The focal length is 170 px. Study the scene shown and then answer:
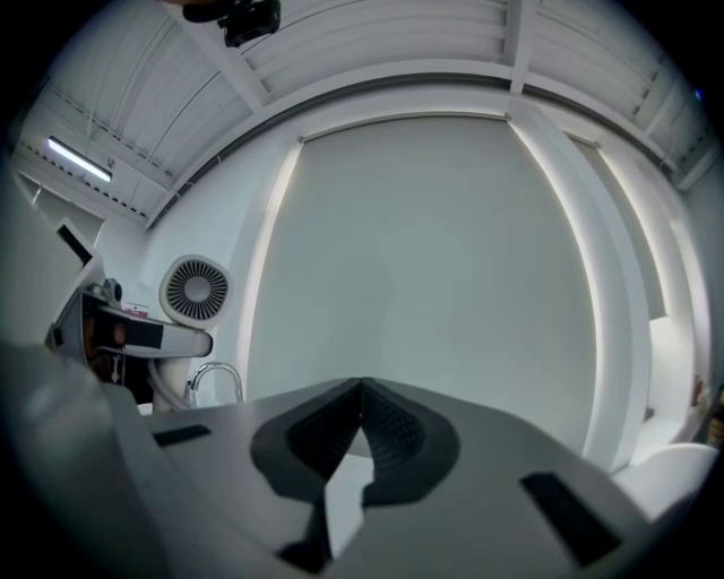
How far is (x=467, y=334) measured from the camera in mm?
488

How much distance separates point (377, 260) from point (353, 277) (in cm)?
10.9

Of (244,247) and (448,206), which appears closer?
(448,206)

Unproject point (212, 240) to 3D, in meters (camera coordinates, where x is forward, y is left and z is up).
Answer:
(0.727, 0.821, 0.271)

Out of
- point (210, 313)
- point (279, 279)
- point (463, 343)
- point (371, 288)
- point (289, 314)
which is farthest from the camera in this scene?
point (279, 279)

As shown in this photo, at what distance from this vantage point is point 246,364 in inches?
25.50

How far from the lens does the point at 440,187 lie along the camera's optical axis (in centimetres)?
65.2

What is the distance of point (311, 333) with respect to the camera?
2.015ft

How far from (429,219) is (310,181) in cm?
70.5

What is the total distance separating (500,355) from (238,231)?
1157 millimetres

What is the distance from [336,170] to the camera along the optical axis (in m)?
0.835

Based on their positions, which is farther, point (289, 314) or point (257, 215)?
point (257, 215)

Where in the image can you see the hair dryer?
[194,292]

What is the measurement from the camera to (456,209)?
23.88 inches

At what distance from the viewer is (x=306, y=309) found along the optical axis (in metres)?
0.646

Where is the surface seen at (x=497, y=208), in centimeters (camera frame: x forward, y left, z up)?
(56.7, -55.8, 34.1)

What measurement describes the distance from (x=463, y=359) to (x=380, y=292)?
1.148ft

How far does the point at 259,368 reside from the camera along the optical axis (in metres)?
0.630
